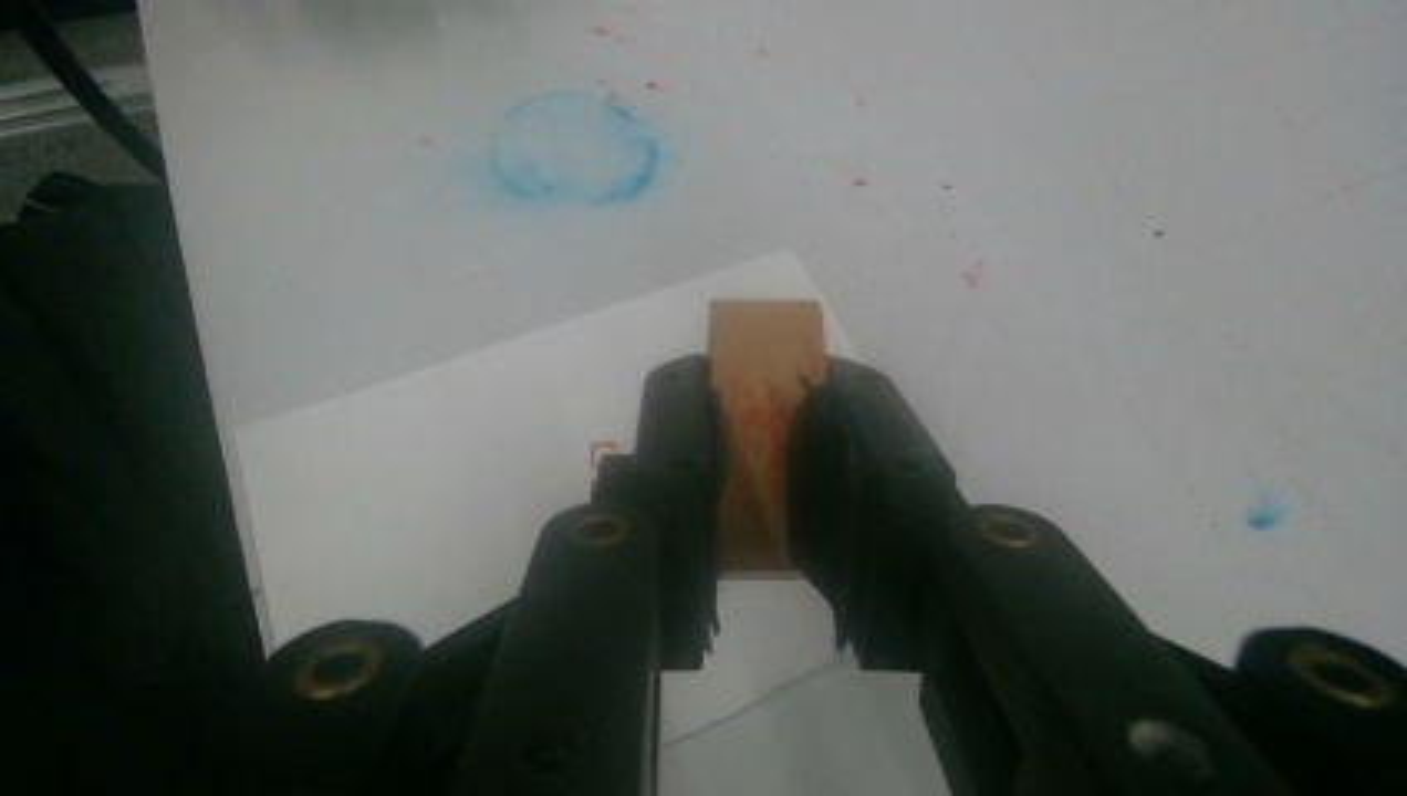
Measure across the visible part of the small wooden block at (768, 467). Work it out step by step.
Real size ≈ 4.2 cm
Opposite edges: (768, 300), (768, 575)
Size in pixels = 575 - 300 = 275 px
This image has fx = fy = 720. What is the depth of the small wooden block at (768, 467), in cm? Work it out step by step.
Depth = focal length * real size / size in pixels = 720 * 4.2 / 275 = 11.0 cm
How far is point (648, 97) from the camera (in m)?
0.222
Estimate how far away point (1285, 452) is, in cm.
19.0
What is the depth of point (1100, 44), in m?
0.258
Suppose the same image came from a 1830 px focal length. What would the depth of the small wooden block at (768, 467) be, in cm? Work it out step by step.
Depth = focal length * real size / size in pixels = 1830 * 4.2 / 275 = 27.9 cm
